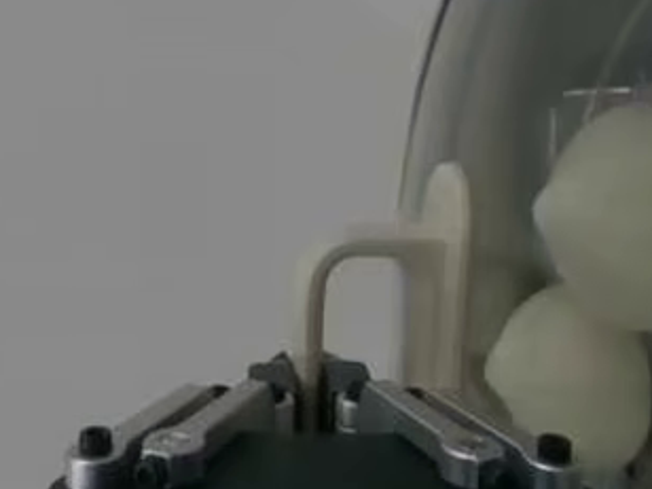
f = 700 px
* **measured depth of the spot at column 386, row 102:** 0.505 meters
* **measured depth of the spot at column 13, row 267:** 0.491 meters
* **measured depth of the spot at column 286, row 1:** 0.485 meters
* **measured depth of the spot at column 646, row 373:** 0.266 meters
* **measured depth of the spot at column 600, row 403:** 0.257 meters
